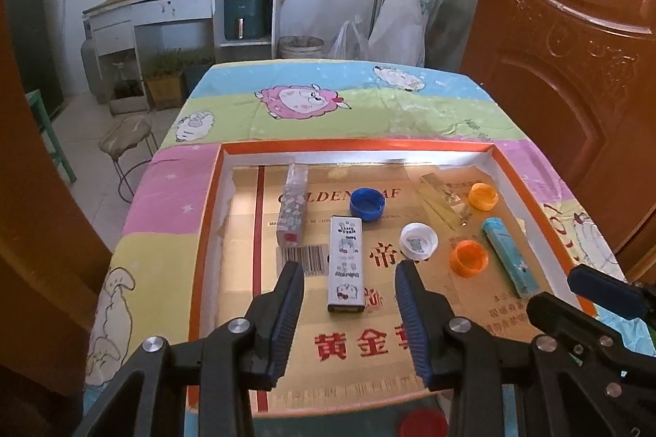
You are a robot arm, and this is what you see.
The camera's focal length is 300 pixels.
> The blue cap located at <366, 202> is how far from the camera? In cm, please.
25.9
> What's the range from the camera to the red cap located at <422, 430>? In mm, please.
132
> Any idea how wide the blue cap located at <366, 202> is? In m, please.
0.030
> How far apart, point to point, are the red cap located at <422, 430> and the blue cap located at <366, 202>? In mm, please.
188
